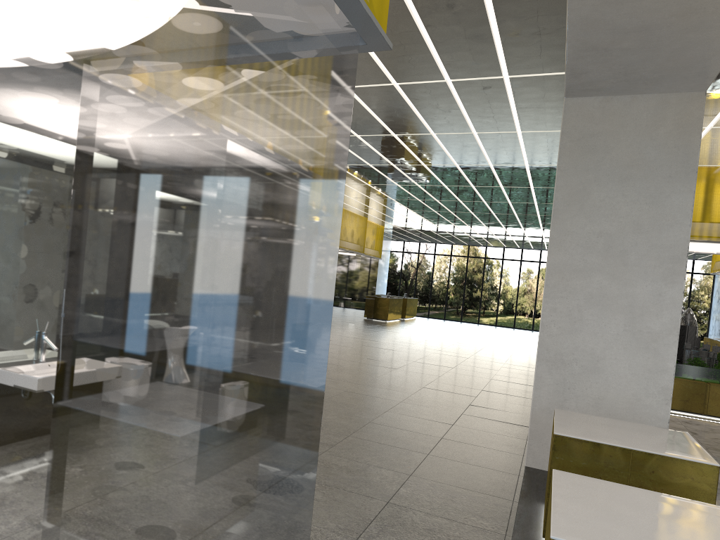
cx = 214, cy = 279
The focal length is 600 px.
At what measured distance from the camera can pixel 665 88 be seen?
7894mm

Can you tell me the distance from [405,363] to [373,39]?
1669 centimetres

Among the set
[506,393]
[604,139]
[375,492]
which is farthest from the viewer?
[506,393]

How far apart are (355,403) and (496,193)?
12511 millimetres

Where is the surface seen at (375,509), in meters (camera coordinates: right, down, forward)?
(1.74, 2.50, 6.52)

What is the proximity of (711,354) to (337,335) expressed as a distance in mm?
12803

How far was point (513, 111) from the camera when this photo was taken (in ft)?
37.5

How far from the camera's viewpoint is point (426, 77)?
9.91 metres

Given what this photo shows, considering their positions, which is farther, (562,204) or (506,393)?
(506,393)

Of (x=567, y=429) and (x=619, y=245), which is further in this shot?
(x=619, y=245)

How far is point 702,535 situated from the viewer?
357 centimetres

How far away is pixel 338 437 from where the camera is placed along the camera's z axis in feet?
30.5

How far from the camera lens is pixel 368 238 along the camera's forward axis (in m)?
34.6

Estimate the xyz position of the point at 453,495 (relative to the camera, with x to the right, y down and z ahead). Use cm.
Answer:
(286, 260, 720)

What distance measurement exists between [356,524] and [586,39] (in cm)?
582

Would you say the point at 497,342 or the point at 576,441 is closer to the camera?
the point at 576,441

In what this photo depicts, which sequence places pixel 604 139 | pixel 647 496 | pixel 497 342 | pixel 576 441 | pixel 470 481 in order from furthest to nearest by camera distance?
pixel 497 342
pixel 604 139
pixel 470 481
pixel 576 441
pixel 647 496

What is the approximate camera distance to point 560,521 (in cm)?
357

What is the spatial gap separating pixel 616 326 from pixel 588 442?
3.27 m

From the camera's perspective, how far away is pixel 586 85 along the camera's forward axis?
8.05 meters

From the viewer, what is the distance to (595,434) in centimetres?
601

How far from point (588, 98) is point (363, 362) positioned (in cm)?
1088

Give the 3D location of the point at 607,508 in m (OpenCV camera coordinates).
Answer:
(2.54, 1.48, 3.89)
